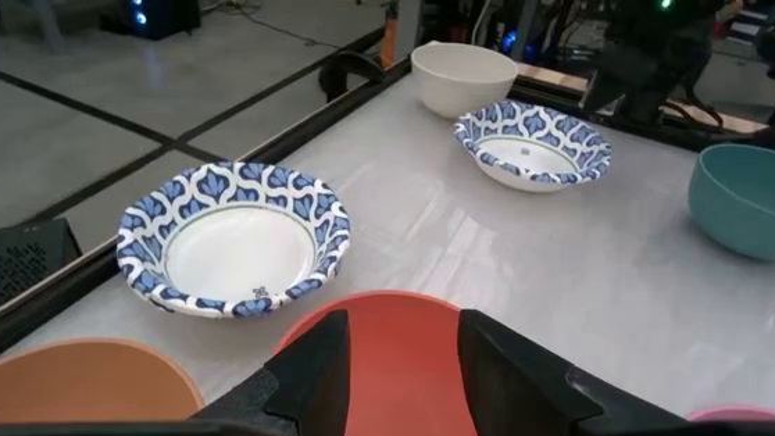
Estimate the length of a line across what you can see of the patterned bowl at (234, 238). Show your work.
Physical size: about 17.0 cm
Edge pixels: (118, 240), (349, 240)
Size in pixels = 349 - 118 = 231 px
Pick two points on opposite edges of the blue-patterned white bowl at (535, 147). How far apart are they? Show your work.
Physical size: about 18.5 cm
Edge pixels: (455, 122), (604, 172)
Size in pixels = sqrt((604 - 455)^2 + (172 - 122)^2) = 157 px
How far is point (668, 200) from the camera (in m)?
0.536
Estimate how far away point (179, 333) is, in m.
0.339
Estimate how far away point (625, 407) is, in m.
0.061
